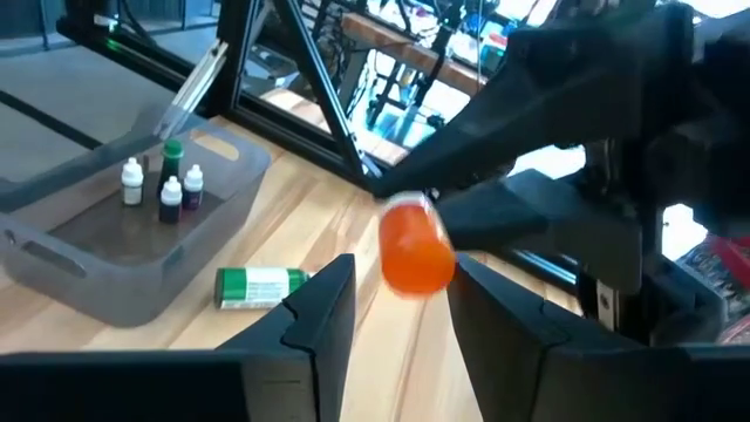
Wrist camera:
1. To drag the tiny orange-capped bottle seen at x=417, y=256 away from the green-lidded jar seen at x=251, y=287, should I pull it rightward in the picture?
yes
2. If a pan meant to centre the lid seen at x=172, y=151 went the right way but far too far, which edge of the view would the lid drift toward, left or right?
right
3. Suppose the tiny orange-capped bottle seen at x=417, y=256 is moved to where the lid now sits. Which way does it go in the image, left or right?
left
4. Considering only the tiny orange-capped bottle seen at x=417, y=256 and the lid, is the tiny orange-capped bottle seen at x=417, y=256 in the background or the foreground?
the foreground
5. For a time-of-flight sensor at the lens, would the green-lidded jar or the tiny orange-capped bottle seen at x=417, y=256 return its echo later? Answer the tiny orange-capped bottle seen at x=417, y=256 or the green-lidded jar.
the green-lidded jar
6. Imagine arms parked at each side of the frame. Which arm, left or right, would need to stretch more to reach the green-lidded jar?
right
